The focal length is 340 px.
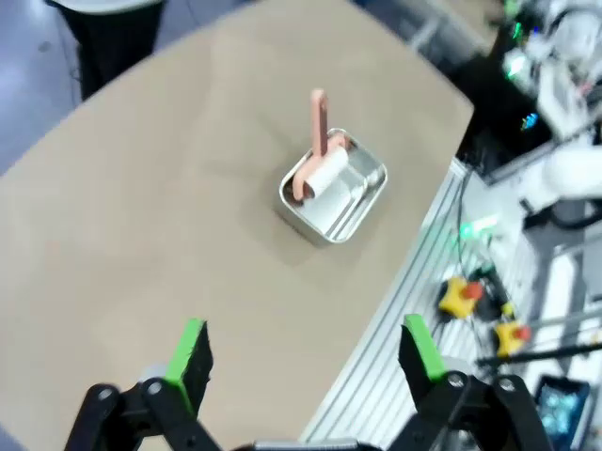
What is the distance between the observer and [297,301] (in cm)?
48.9

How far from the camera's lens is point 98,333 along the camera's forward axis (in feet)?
1.241

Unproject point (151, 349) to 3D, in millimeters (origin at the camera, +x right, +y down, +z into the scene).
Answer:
(-193, 154, 399)

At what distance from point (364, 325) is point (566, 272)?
969 millimetres

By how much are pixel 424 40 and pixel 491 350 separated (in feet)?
5.057

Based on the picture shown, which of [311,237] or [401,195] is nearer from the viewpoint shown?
[311,237]

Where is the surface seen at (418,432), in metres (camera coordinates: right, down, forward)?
(0.032, 0.055, 0.077)

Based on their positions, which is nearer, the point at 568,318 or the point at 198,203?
the point at 198,203

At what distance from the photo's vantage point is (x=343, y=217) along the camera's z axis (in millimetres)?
561

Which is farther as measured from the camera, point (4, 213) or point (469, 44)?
point (469, 44)

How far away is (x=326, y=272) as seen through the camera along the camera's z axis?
1.708ft

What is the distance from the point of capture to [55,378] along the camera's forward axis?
13.23 inches

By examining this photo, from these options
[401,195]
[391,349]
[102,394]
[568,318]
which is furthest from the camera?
[568,318]

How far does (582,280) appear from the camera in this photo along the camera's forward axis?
1.001 meters

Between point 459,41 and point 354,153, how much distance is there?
1.599 meters

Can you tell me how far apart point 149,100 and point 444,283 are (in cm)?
75.4

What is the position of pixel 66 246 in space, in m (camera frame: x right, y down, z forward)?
(-0.322, 0.022, 0.394)

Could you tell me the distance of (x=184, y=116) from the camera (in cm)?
52.1

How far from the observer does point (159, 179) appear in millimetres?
473

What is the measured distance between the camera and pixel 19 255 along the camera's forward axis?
363 mm

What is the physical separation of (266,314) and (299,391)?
0.396 feet

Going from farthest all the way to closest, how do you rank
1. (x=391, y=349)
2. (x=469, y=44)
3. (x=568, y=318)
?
(x=469, y=44)
(x=568, y=318)
(x=391, y=349)

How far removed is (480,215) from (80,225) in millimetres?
896
